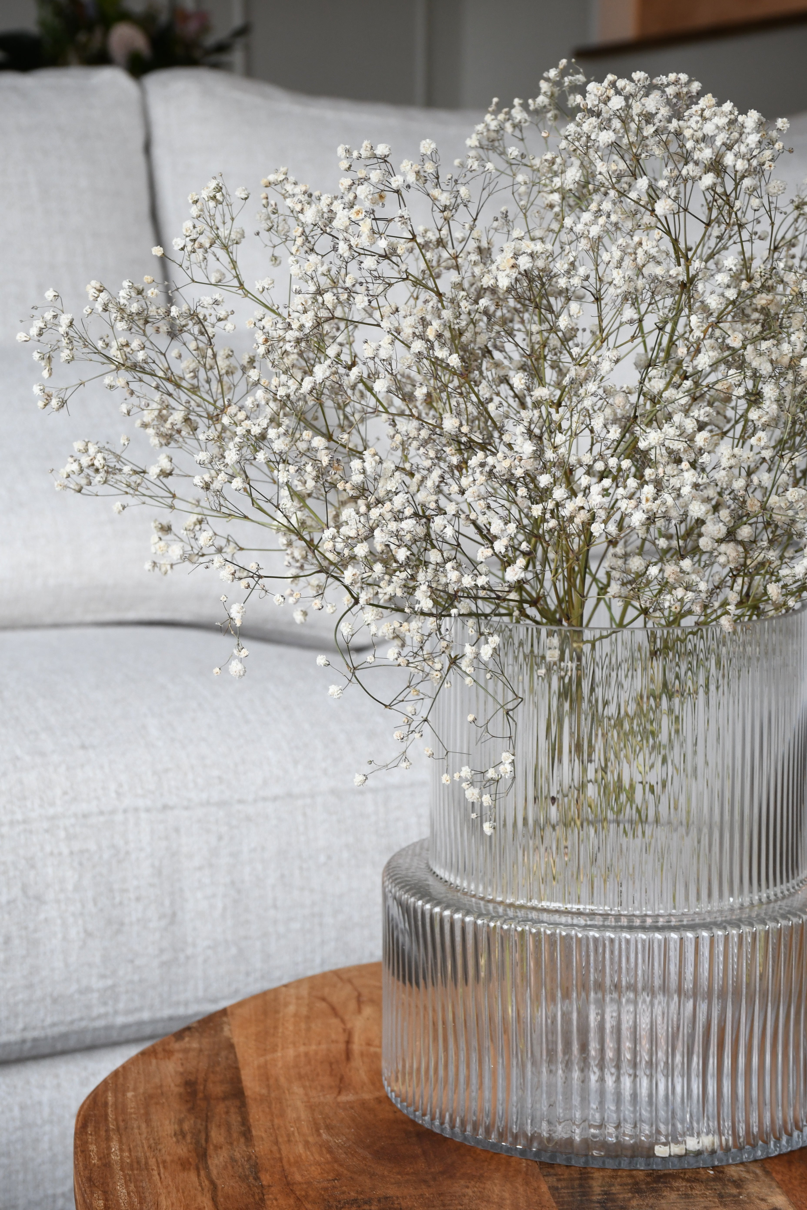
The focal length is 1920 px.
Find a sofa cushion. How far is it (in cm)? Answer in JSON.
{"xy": [269, 143], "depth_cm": 175.4}
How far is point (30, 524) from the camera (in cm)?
155.5
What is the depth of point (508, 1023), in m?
1.071
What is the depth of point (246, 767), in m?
1.388
